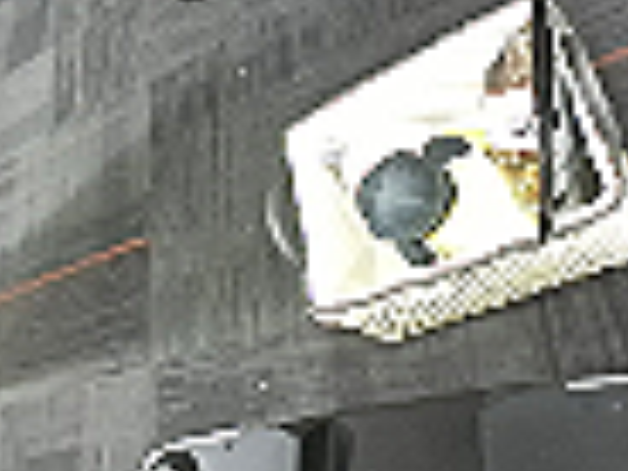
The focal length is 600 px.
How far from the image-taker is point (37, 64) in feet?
5.508

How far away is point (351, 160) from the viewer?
83.1cm

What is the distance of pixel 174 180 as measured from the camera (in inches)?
48.28

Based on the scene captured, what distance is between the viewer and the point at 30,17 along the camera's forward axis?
177.5 centimetres

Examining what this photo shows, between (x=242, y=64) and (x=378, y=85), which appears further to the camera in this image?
(x=242, y=64)

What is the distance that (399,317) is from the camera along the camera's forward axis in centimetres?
74.4

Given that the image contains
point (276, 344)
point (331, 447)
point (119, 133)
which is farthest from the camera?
point (119, 133)

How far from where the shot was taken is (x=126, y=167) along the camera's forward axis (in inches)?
52.40

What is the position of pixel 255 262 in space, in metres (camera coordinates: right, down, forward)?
(-0.095, 0.048, 1.041)

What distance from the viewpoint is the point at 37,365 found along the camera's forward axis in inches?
52.18

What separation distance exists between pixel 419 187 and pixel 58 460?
0.971 metres

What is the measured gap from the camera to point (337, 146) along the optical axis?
2.802ft

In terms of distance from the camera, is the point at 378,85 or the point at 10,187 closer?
the point at 378,85

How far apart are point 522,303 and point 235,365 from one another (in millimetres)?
493

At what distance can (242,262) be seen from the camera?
3.480 feet

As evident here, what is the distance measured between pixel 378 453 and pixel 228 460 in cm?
16.1

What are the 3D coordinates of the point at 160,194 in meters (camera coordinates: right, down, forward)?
(-0.299, -0.080, 1.242)

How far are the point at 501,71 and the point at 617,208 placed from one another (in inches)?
8.66

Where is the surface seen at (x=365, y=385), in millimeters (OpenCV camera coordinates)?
(75, 218, 854)

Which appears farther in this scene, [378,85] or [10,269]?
[10,269]

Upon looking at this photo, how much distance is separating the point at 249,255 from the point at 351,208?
0.261 metres

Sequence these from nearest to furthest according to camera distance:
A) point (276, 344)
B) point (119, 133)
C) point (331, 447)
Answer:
point (331, 447)
point (276, 344)
point (119, 133)

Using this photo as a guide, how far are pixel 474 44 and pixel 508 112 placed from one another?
12.1 cm
